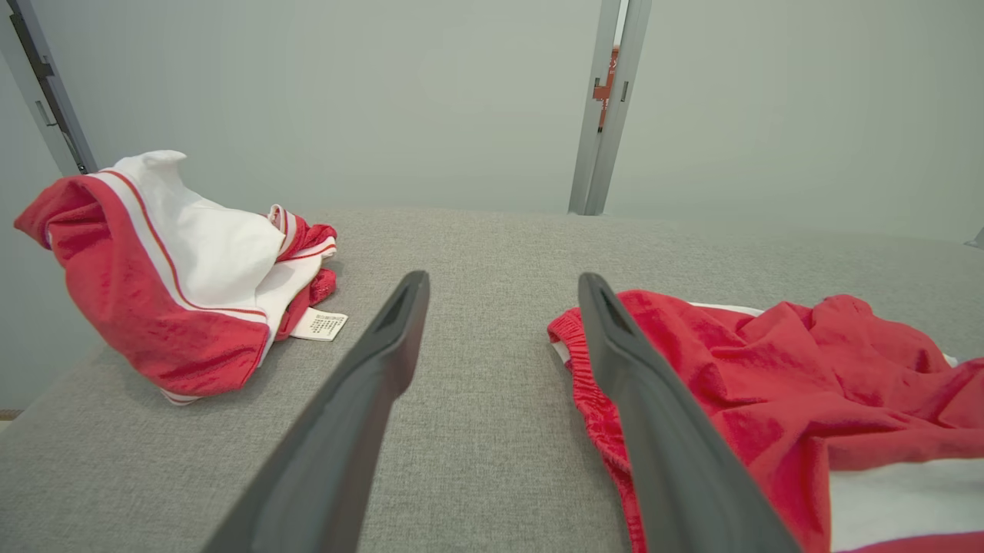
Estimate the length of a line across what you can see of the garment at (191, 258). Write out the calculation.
True size ≈ 13.2 cm
Endpoints: (100, 171), (274, 338)
Size in pixels = √((274 − 100)² + (338 − 171)²) = 241 px
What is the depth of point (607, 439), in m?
0.182
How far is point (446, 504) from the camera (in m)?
0.182
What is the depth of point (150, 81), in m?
0.648
